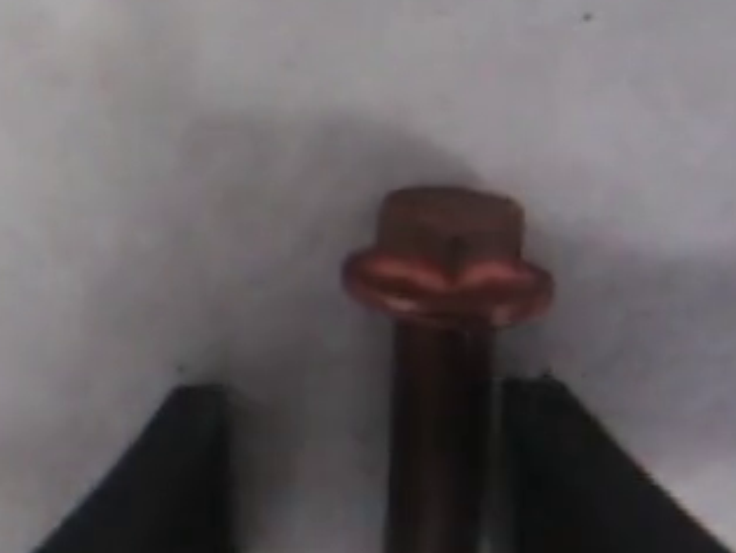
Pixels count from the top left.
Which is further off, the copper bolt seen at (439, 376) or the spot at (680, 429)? spot at (680, 429)
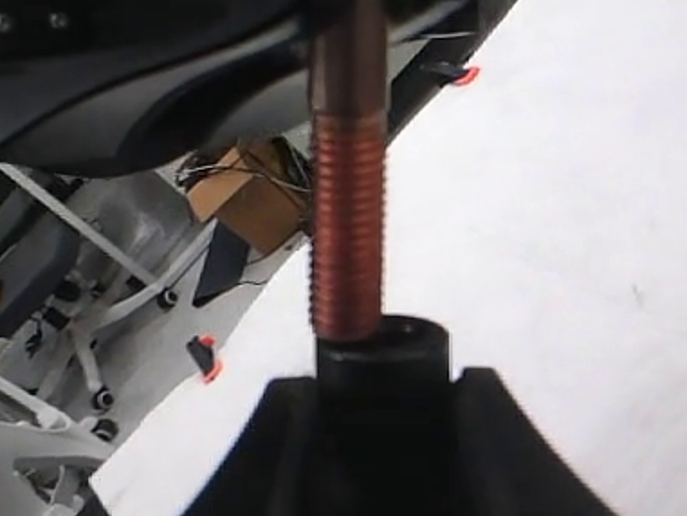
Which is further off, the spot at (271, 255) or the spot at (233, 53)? spot at (271, 255)
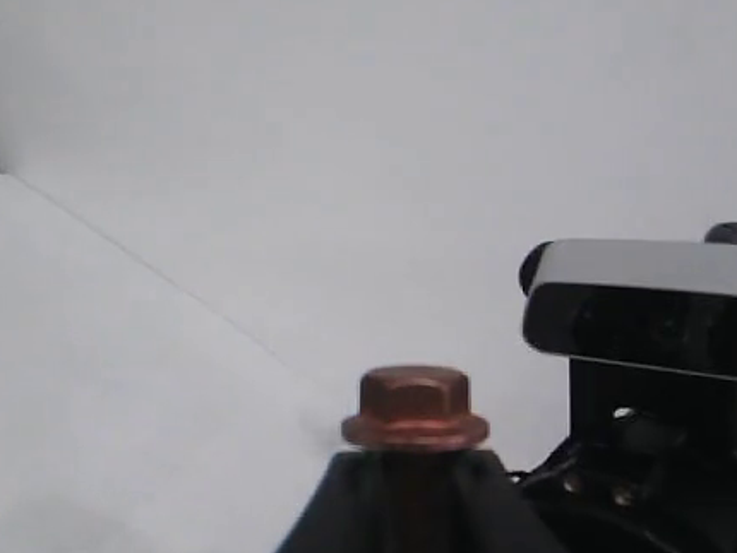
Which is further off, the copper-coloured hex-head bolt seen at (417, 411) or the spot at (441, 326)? spot at (441, 326)
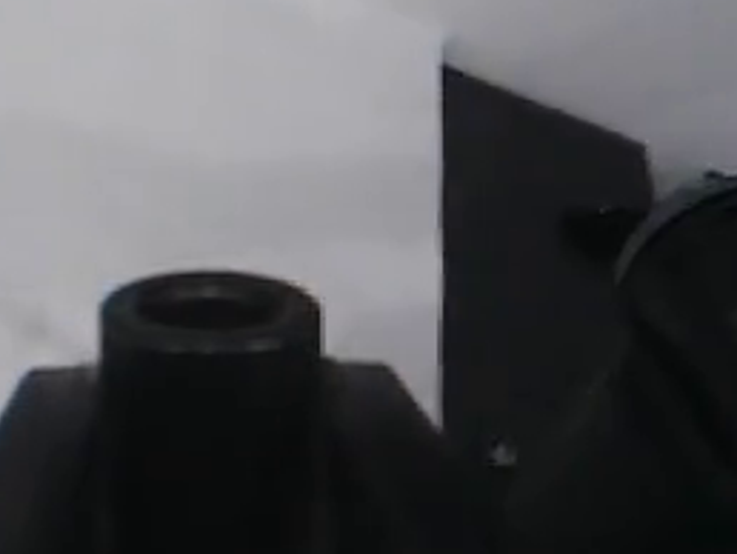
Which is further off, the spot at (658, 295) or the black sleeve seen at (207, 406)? spot at (658, 295)
